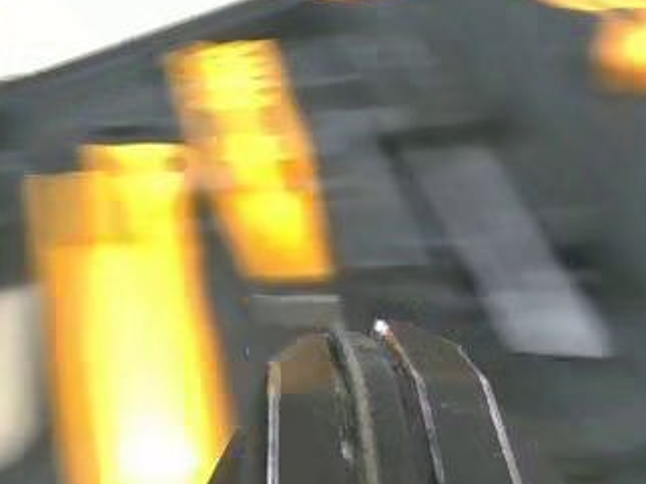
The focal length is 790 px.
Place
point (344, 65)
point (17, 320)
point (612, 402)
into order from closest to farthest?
point (612, 402), point (17, 320), point (344, 65)

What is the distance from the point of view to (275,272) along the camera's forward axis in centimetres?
19.1

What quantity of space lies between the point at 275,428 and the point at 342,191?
14.2 centimetres

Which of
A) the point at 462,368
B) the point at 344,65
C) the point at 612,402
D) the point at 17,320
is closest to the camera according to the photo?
the point at 462,368

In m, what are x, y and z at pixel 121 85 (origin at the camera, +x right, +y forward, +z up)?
(-0.066, 0.259, 0.051)

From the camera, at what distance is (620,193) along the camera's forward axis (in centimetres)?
18.9

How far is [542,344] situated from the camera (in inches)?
6.60

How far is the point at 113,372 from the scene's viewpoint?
0.583 ft

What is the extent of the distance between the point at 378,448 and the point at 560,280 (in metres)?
0.121

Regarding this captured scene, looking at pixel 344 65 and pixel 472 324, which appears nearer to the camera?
pixel 472 324

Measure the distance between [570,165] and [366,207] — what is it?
5.2cm

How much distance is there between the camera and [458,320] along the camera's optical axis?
0.174 meters

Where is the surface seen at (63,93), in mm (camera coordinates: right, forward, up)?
(-87, 264, 49)

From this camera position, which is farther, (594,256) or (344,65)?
(344,65)

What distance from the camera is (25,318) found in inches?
7.70

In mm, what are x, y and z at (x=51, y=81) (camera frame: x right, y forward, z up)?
(-94, 272, 55)

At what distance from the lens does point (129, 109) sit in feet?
0.815

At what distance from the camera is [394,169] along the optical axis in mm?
210

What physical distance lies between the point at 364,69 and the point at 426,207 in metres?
0.063

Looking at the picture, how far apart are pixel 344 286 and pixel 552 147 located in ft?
0.219

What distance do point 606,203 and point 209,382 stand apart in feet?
0.333

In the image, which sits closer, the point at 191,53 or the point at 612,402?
the point at 612,402

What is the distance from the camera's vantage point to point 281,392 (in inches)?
2.88
